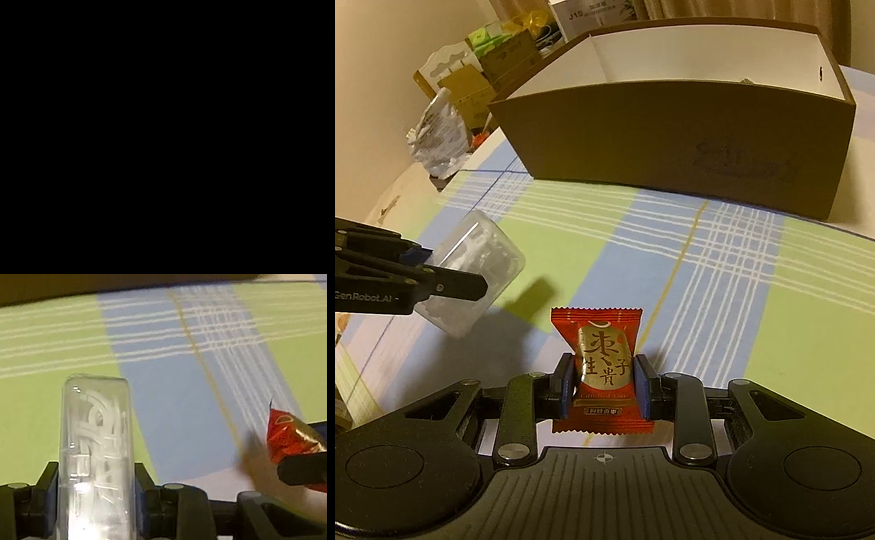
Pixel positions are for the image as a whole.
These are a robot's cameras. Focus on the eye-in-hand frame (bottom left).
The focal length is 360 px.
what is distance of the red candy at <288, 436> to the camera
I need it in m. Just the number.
0.196
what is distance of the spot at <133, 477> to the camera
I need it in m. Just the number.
0.134
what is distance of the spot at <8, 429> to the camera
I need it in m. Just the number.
0.218
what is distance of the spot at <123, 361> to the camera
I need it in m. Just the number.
0.268
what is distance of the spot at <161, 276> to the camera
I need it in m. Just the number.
0.305
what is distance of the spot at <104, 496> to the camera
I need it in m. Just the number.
0.133
